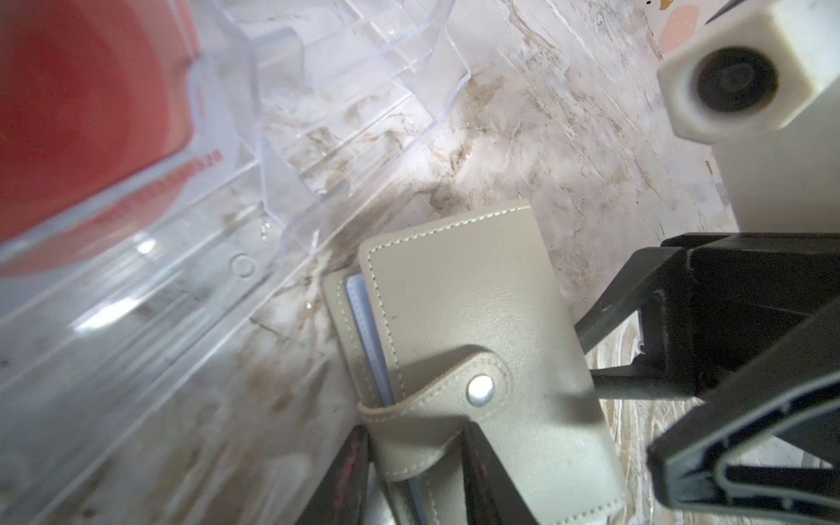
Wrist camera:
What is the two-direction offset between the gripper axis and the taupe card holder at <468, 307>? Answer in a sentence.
The in-plane displacement from the gripper axis to the taupe card holder at <468, 307> amounts to 17 millimeters to the right and 36 millimeters up.

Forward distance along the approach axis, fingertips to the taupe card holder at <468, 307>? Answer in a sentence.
The along-axis distance from the fingertips to the taupe card holder at <468, 307> works out to 17 millimeters.

